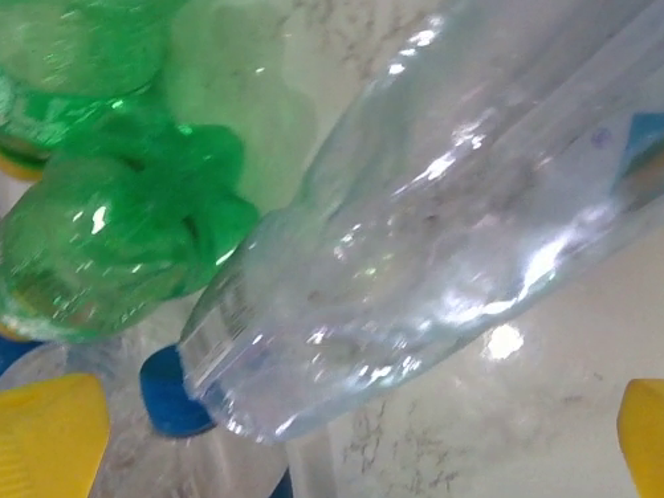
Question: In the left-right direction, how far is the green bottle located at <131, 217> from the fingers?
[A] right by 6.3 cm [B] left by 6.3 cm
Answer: B

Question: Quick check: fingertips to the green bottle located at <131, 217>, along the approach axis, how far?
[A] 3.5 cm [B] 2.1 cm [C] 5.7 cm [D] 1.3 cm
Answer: C

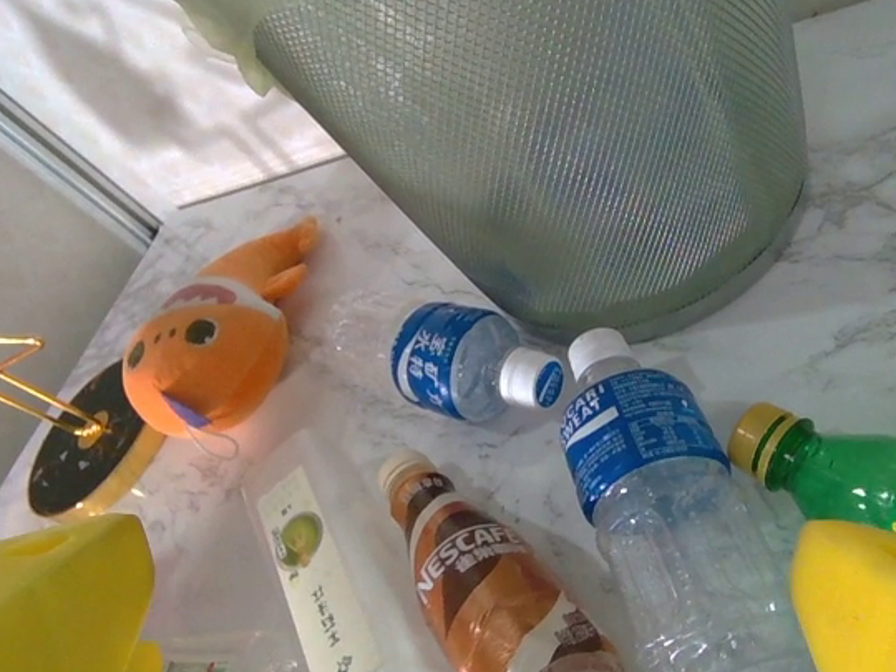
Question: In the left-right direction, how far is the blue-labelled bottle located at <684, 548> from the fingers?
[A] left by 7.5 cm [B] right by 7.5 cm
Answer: B

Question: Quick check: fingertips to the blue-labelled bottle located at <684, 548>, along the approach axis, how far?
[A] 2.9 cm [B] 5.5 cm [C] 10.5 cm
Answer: C

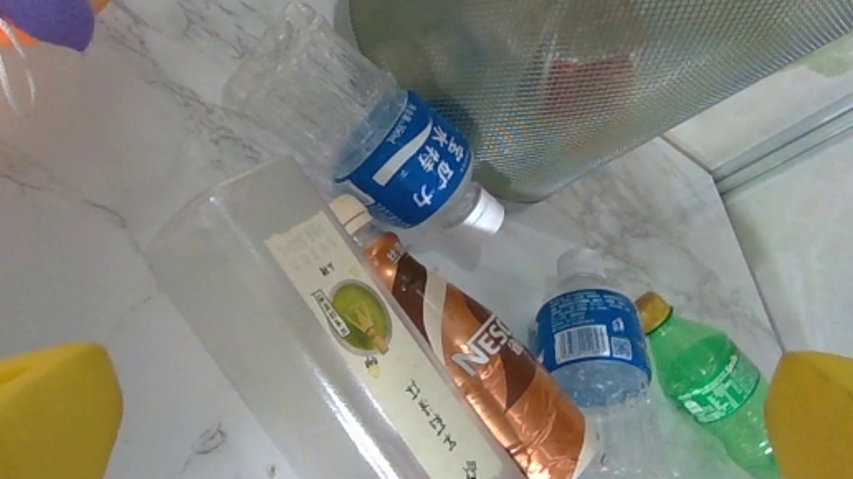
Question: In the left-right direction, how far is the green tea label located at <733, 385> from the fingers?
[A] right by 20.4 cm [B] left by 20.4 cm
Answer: A

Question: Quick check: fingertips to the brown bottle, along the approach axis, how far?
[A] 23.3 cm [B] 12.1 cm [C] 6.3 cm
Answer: B

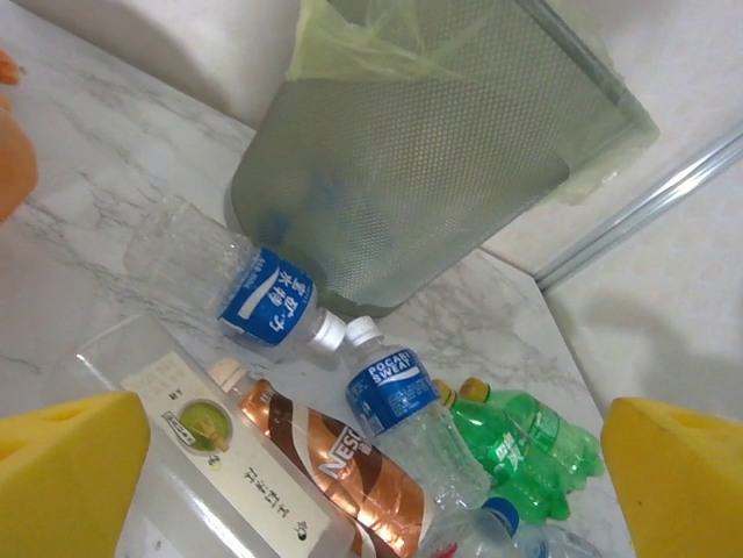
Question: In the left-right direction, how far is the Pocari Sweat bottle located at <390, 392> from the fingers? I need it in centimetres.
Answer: right by 1.1 cm

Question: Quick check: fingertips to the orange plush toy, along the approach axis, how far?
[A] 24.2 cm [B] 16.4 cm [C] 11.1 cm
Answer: B

